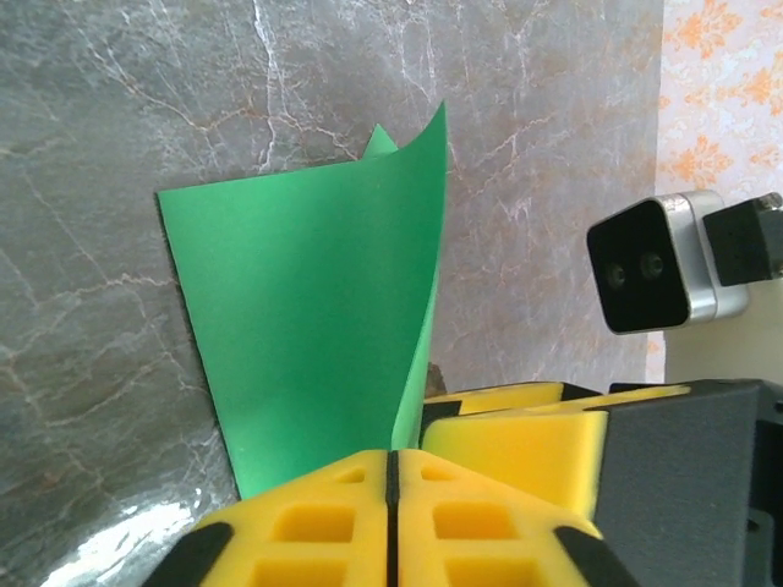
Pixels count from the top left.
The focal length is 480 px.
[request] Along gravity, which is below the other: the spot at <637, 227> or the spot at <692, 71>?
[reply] the spot at <692, 71>
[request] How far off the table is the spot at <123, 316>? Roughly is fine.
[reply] 0 centimeters
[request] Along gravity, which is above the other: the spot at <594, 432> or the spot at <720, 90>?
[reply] the spot at <594, 432>
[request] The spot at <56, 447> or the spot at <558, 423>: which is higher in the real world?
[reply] the spot at <558, 423>
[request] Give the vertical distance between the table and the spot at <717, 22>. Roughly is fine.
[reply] 4 centimeters
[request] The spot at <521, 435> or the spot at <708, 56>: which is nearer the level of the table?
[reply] the spot at <708, 56>
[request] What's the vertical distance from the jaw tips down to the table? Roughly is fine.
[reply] 4 centimeters
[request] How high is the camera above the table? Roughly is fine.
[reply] 9 centimeters
